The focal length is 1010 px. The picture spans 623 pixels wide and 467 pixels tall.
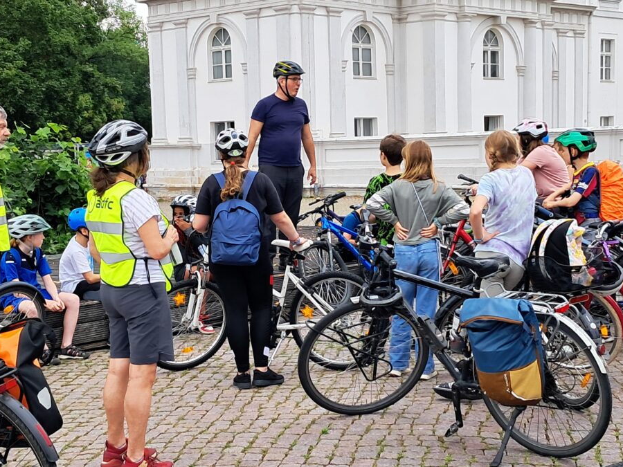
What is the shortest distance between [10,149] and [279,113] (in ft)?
16.4

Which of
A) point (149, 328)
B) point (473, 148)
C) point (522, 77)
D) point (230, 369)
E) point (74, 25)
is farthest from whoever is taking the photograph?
point (74, 25)

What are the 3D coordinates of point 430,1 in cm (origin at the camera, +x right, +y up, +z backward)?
(391, 762, -3301)

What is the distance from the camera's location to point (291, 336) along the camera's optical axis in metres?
8.57

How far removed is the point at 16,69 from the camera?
42833mm

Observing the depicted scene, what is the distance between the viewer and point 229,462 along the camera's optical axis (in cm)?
560

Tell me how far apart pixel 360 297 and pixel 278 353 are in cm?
231

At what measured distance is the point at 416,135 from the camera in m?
25.6

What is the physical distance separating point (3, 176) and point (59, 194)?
0.83m

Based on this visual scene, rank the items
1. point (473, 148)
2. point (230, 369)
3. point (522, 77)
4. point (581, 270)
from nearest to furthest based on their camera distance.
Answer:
1. point (581, 270)
2. point (230, 369)
3. point (473, 148)
4. point (522, 77)

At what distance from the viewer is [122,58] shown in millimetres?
63622

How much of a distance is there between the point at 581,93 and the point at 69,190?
3226 cm

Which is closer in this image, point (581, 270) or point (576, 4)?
point (581, 270)

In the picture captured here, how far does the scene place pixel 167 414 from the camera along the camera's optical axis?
22.0 ft

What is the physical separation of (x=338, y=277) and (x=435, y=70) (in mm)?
26646

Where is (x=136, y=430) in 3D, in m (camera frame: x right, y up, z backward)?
(-0.91, -1.02, -5.20)

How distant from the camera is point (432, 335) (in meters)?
6.07

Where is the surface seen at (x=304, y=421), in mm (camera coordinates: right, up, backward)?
(-46, -1186, -6340)

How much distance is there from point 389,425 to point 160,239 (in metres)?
2.00

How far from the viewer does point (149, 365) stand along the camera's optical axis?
523 cm

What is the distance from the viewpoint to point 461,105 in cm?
3465

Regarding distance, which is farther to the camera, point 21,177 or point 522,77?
point 522,77

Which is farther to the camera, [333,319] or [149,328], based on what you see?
[333,319]
